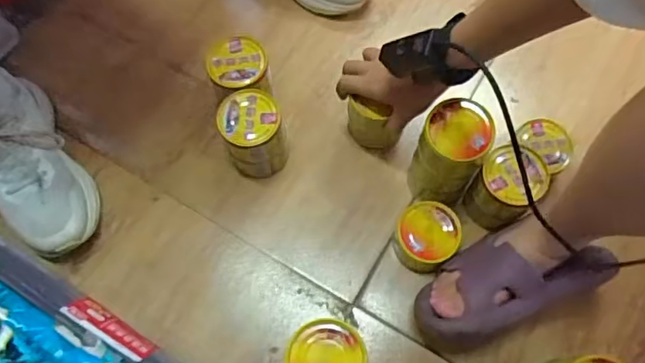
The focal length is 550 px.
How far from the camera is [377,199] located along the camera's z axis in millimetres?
695

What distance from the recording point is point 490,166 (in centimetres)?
58.8

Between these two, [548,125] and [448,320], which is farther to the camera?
[548,125]

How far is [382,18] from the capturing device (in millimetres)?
778

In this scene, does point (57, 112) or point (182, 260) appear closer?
point (182, 260)

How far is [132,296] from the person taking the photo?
2.170 ft

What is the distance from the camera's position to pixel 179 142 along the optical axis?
72.5cm

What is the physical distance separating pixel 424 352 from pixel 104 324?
33.8 cm

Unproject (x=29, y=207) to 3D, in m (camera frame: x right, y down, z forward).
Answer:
(-0.339, 0.029, 0.649)

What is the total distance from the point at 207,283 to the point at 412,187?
0.276m

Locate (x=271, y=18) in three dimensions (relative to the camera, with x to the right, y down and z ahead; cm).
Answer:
(-7.4, -23.6, 79.4)

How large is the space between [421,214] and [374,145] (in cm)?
12.4

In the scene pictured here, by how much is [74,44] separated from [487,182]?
61.5cm

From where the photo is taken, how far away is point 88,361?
43.0cm

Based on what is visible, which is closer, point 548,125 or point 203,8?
point 548,125

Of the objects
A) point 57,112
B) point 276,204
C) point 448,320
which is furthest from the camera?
point 57,112

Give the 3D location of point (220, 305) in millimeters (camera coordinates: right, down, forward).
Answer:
(-120, 146, 653)

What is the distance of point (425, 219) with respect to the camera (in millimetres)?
628

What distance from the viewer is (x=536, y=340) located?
61.3cm

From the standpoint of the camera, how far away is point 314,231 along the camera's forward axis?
0.681 metres

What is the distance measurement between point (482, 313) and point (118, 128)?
0.524 meters

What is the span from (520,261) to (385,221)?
0.581ft

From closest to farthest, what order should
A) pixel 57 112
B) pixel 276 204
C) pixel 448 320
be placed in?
pixel 448 320 → pixel 276 204 → pixel 57 112
